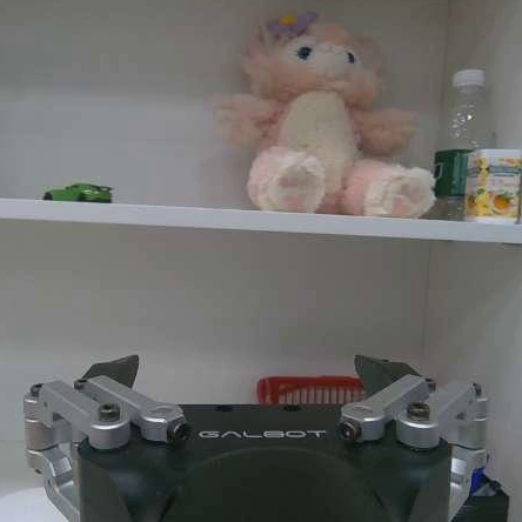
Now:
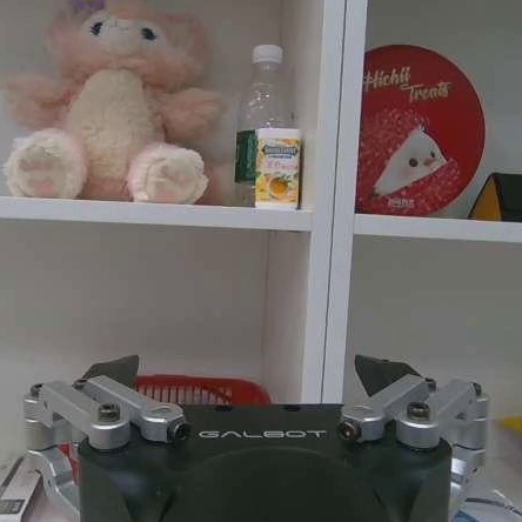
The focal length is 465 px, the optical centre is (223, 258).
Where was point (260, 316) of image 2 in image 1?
[420, 321]
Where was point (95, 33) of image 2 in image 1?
[303, 57]
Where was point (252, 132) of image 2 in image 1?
[462, 151]
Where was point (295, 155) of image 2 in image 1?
[518, 174]
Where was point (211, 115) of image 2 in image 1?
[409, 134]
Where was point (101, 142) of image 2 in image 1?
[320, 160]
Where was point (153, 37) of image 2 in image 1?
[353, 60]
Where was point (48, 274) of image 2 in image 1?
[225, 280]
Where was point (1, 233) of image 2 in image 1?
[182, 241]
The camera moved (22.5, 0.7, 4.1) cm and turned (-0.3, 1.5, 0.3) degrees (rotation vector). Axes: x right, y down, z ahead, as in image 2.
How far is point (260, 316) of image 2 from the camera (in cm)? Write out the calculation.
In image 1: (420, 321)
Lens distortion: small
Corrected for the turn = (420, 321) rotated by (0.3, -1.5, -0.3) degrees = (406, 317)
Disparity in x = 406 − 260 = 146 px
Pixels from centre = 406 − 223 = 183 px
Depth = (focal length × move right − pixels from centre × move ahead) / disparity = (465 × 22.5 − 183 × 4.1) / 146 = (10462.5 − 750.3) / 146 = 9712.2 / 146 = 66.5 cm
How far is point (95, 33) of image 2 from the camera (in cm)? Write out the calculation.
In image 1: (303, 57)
Lens distortion: small
Corrected for the turn = (303, 57) rotated by (0.3, -1.5, -0.3) degrees = (290, 55)
Disparity in x = 290 − 95 = 195 px
Pixels from centre = 290 − 223 = 67 px
Depth = (focal length × move right − pixels from centre × move ahead) / disparity = (465 × 22.5 − 67 × 4.1) / 195 = (10462.5 − 274.7) / 195 = 10187.8 / 195 = 52.2 cm
